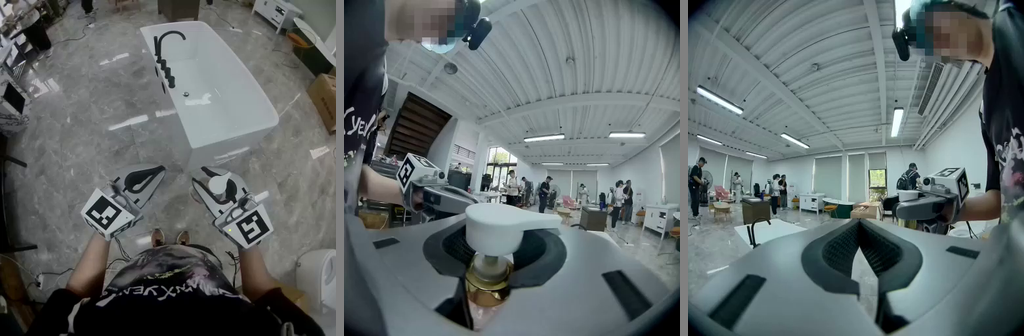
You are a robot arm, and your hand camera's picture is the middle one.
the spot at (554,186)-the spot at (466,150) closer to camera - The spot at (554,186)
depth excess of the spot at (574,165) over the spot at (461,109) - 3.3 m
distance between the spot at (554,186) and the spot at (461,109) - 5.4 m
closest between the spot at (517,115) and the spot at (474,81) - The spot at (474,81)
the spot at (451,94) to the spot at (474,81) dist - 0.7 m
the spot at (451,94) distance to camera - 1.6 m
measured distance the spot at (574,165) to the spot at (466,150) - 7.2 m
